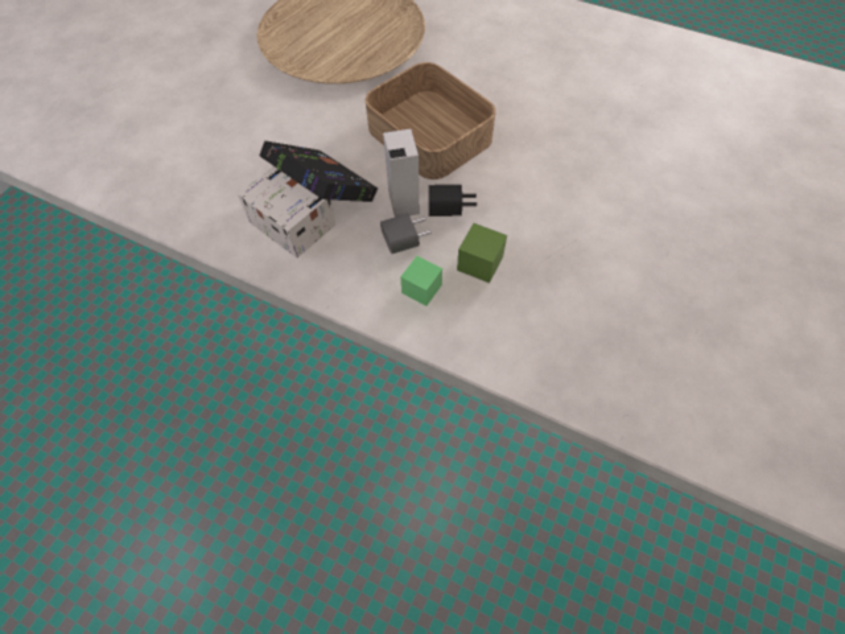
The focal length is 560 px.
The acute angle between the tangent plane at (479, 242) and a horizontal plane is 0°.
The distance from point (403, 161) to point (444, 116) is 18.4 cm.
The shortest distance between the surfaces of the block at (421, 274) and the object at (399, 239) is 2.8 cm.
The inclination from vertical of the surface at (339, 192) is 1°.
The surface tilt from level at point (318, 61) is 0°.
